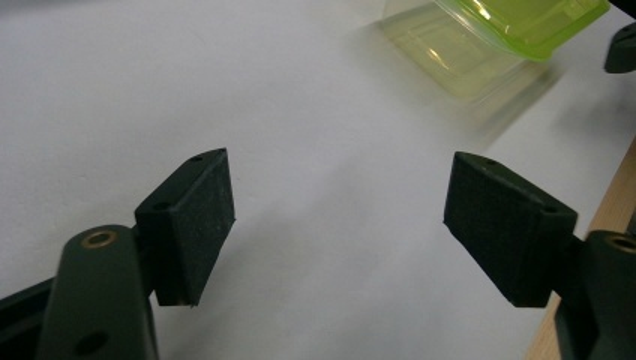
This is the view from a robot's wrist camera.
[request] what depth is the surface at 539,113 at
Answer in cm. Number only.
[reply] 23.2
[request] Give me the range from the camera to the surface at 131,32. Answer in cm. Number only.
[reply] 16.3
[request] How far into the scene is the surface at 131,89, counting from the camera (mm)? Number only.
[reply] 145
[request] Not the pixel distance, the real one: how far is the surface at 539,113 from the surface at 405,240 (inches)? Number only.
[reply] 6.6
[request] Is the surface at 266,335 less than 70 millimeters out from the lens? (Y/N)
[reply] N.
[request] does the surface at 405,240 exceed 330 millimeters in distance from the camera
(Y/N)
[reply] N.
